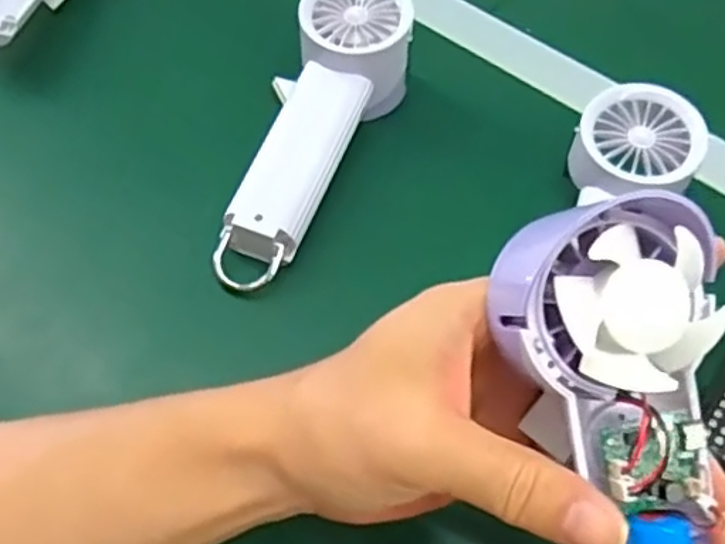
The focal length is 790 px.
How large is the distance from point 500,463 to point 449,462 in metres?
0.015

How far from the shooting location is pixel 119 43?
608mm

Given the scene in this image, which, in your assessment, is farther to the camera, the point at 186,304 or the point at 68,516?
the point at 186,304

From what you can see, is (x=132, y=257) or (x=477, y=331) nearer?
(x=477, y=331)

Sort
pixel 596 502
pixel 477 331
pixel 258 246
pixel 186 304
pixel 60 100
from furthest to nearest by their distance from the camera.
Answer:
pixel 186 304 → pixel 60 100 → pixel 258 246 → pixel 477 331 → pixel 596 502

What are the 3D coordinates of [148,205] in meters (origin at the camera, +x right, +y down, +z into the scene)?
(-0.187, -0.058, 0.684)

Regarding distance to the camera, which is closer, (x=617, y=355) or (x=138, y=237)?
(x=617, y=355)

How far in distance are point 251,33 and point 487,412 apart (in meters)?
0.488

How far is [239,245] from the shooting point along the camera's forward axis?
412 millimetres

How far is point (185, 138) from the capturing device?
0.680 meters

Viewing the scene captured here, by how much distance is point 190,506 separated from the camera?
0.266 meters

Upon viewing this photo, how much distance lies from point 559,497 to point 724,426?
16.5cm

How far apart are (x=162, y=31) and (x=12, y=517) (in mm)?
455

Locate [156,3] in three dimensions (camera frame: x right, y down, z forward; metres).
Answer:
(-0.160, -0.209, 0.613)

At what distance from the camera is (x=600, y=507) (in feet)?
0.728

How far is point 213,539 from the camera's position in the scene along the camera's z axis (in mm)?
282

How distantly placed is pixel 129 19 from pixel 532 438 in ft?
1.565

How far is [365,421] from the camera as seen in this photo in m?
0.236

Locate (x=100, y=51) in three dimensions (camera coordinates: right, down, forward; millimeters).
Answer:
(-200, -167, 598)

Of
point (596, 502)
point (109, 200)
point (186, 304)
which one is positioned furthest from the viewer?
point (186, 304)

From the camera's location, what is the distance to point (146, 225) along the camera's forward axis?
69.0 cm

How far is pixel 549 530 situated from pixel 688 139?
259 millimetres

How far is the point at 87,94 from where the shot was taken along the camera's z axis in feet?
1.991
